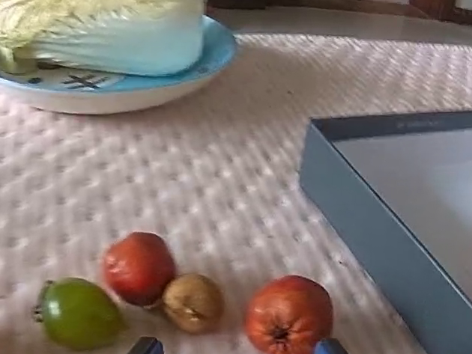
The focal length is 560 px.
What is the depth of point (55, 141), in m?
0.327
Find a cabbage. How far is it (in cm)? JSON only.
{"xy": [85, 16], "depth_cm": 35.2}
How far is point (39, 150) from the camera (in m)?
0.318
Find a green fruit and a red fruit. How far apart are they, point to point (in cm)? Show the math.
Green fruit: pixel (81, 315), depth ≈ 20.1 cm
Red fruit: pixel (289, 319), depth ≈ 20.4 cm
Gap across the image ≈ 7.7 cm
Depth gap = 20.4 - 20.1 = 0.3 cm
Total distance = √(gap across the image² + depth gap²) = √(7.7² + 0.3²) = 7.7 cm
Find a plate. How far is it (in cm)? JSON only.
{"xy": [103, 90], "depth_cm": 31.9}
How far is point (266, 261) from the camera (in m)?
0.267
